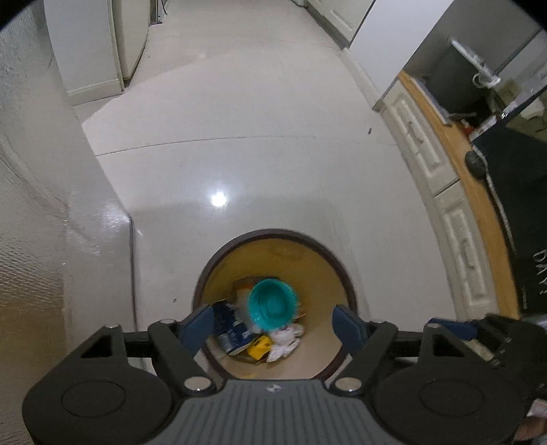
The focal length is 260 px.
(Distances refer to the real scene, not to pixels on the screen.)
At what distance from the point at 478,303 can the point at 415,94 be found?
79.1cm

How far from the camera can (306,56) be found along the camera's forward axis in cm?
100.8

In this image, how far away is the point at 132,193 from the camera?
23.90 inches

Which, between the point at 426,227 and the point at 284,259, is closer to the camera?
the point at 284,259

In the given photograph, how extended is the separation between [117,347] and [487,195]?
0.972 m

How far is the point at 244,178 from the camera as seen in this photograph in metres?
0.699

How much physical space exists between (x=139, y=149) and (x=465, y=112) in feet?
3.890

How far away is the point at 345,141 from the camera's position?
2.781 feet

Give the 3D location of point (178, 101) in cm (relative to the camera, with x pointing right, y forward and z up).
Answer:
(-32.6, 73.6, 51.3)

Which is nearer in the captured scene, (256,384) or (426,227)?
(256,384)

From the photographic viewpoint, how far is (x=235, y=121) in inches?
29.91

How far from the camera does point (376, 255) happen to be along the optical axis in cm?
72.9

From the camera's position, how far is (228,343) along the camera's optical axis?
1.526ft

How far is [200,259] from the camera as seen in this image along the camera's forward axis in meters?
0.603

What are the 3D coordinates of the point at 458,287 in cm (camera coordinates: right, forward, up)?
(66.3, 73.4, -13.4)

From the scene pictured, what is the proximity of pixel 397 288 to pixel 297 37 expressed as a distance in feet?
4.603

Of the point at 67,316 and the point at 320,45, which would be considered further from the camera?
the point at 320,45

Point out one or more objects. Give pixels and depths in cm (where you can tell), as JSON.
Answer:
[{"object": "blue can", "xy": [230, 329], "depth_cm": 47.0}, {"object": "yellow carton", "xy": [259, 346], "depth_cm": 48.1}, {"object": "teal cap", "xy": [272, 305]}, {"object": "trash bin", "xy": [219, 260], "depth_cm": 36.1}, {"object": "white plastic bag", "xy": [284, 339], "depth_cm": 48.0}, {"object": "white cabinet", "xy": [447, 194], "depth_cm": 73.0}]
